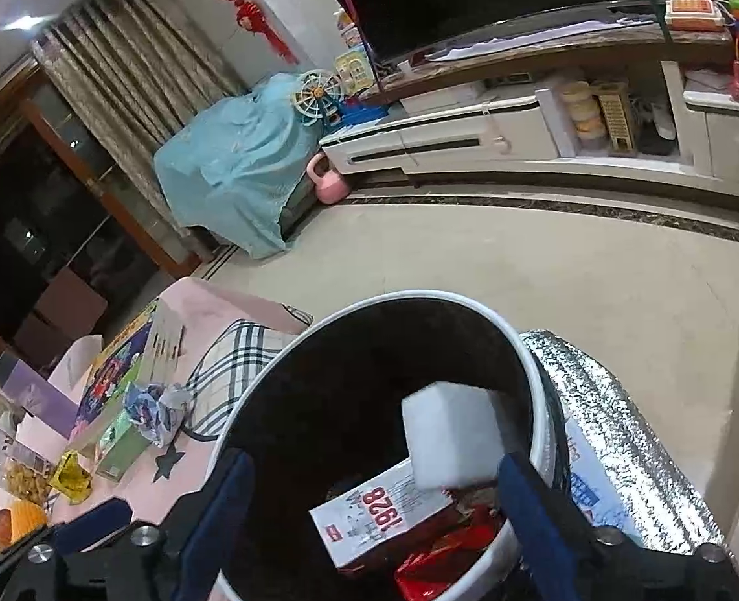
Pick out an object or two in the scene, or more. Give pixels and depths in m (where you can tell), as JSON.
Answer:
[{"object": "bin", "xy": [542, 423], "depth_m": 0.136}, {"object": "white block", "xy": [454, 436]}]

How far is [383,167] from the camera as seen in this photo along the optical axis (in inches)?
64.27

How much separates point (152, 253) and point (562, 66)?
2714 mm

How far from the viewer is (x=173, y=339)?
18.86 inches

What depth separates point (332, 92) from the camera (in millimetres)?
1694

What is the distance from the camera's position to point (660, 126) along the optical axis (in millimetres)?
788

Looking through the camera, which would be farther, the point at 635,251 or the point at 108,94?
the point at 108,94

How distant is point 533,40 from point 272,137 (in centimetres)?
128.6

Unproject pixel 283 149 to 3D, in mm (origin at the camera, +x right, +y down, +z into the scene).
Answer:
(-403, -723, 1772)

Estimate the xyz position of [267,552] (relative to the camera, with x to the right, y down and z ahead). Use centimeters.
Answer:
(-6.2, 14.7, 19.6)

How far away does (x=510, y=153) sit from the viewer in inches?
44.14

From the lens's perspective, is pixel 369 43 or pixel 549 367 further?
pixel 369 43

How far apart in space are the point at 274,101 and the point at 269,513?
195.5 cm

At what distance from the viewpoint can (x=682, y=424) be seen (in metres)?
0.486

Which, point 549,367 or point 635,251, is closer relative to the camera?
point 549,367

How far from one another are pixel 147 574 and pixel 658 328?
841mm

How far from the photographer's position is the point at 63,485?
33.4 centimetres

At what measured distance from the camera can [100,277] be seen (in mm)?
3225
